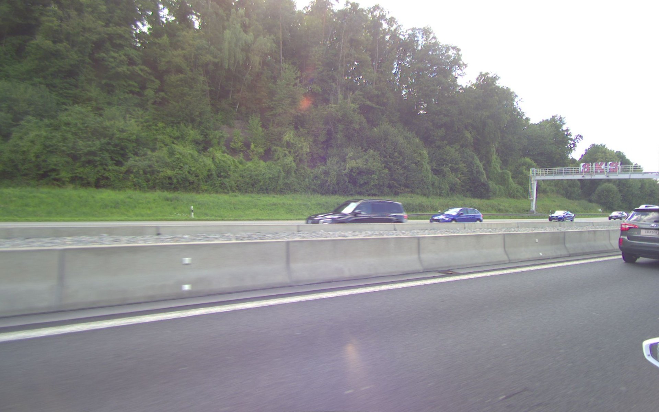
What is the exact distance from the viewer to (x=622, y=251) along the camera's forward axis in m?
8.59

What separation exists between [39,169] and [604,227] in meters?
43.1

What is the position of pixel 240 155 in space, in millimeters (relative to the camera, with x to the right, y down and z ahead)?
(-12767, -7116, 47109)

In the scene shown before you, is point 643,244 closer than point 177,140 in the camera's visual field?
Yes

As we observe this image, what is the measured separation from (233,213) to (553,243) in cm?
2659

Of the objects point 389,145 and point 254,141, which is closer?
point 254,141

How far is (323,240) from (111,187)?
3651 centimetres

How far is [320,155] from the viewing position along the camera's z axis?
60278 millimetres

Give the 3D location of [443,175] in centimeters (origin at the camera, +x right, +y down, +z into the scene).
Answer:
(2209, -621, 6721)

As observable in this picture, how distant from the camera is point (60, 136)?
1311 inches

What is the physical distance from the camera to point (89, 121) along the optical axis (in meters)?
35.1

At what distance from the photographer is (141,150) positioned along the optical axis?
38.1 metres

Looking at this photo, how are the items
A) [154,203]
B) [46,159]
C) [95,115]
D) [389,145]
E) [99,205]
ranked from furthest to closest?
1. [389,145]
2. [95,115]
3. [46,159]
4. [154,203]
5. [99,205]

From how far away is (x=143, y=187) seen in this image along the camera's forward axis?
37.2 metres

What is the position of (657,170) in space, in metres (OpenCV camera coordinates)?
(46.70, -5.20, 48.50)

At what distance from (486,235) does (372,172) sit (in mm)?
44627

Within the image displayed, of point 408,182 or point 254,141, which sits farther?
point 408,182

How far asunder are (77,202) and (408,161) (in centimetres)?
4702

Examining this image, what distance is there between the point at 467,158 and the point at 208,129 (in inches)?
2050

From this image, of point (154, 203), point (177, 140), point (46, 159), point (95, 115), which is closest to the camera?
point (154, 203)

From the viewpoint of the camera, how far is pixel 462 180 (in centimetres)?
6908

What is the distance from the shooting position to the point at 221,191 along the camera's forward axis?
4138cm

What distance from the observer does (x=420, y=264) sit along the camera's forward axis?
27.2 ft
